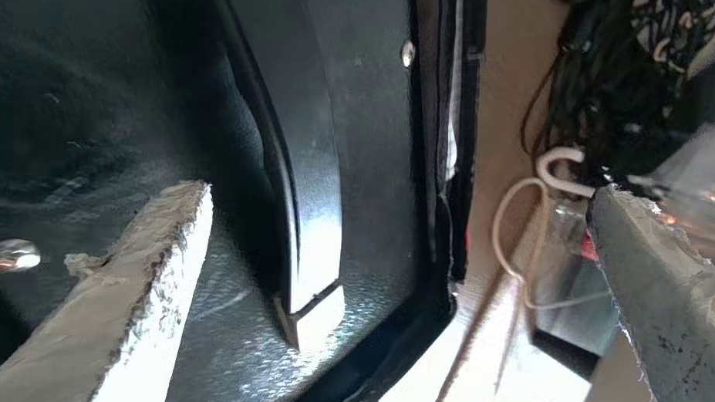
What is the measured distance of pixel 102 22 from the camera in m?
0.24

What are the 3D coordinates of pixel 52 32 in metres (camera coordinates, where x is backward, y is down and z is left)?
(-0.231, -0.076, 0.138)

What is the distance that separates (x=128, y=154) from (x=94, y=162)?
0.057 ft

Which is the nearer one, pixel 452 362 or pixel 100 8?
pixel 100 8

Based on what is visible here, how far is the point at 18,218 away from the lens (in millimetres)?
243

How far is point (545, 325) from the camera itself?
1014 millimetres

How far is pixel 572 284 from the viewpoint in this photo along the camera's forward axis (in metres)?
1.03

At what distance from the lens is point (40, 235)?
9.90 inches

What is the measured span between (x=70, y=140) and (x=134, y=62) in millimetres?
50

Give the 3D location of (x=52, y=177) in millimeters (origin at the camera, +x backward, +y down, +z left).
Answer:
(-248, -12, 151)

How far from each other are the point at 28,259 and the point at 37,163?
0.05 metres

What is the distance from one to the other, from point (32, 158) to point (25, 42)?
0.05m

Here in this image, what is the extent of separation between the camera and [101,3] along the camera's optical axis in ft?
0.79

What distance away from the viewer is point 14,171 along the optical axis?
0.24 meters

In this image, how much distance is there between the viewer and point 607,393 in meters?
0.82

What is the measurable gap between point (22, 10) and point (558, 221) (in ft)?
2.75

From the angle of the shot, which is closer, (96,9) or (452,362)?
(96,9)

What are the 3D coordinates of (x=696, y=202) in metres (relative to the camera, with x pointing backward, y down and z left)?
(-0.682, 0.002, -0.472)

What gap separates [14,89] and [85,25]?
4.3 centimetres

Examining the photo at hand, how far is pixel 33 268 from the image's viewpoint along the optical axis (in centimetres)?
25.3
